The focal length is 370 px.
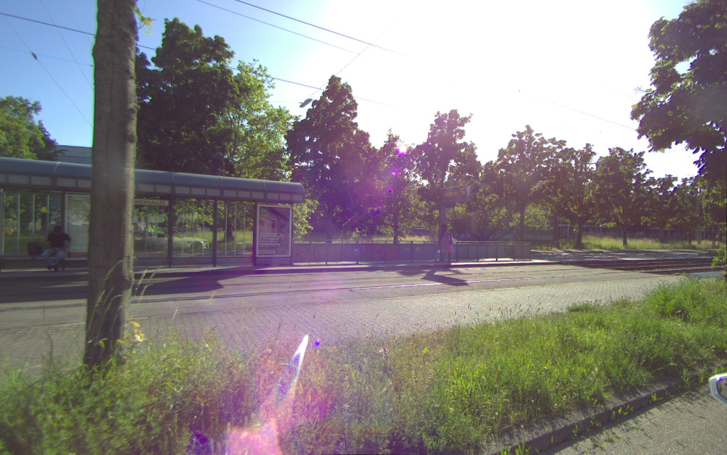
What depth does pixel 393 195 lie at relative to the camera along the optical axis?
3489 centimetres

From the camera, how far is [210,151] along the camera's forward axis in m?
23.0

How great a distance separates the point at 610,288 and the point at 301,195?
31.4 feet

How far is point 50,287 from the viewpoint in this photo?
823 centimetres

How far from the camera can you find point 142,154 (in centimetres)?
2145

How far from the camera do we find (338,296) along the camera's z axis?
8.03 metres

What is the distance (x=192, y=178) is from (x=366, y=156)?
2044cm

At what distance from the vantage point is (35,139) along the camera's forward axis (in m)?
27.7

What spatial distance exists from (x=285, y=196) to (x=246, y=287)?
4.84m

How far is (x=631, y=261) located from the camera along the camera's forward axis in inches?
898

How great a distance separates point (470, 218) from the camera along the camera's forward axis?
4236 centimetres

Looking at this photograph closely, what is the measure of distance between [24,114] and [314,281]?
32271mm

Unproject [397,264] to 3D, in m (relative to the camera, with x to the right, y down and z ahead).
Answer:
(1.24, 1.30, 14.65)

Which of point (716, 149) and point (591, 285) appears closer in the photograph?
point (716, 149)

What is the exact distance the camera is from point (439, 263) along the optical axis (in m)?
15.7

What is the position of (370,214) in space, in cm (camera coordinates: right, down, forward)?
(44, -160, 3901)

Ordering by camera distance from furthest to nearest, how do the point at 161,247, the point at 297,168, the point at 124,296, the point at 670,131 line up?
the point at 297,168
the point at 161,247
the point at 670,131
the point at 124,296

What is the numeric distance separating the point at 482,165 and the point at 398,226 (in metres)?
15.1

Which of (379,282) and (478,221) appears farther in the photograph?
(478,221)

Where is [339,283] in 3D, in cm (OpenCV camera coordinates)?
(-72, 135, 986)

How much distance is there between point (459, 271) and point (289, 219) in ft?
21.7

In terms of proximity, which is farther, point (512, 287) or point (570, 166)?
point (570, 166)

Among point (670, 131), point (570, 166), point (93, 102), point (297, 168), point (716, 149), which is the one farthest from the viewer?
point (570, 166)
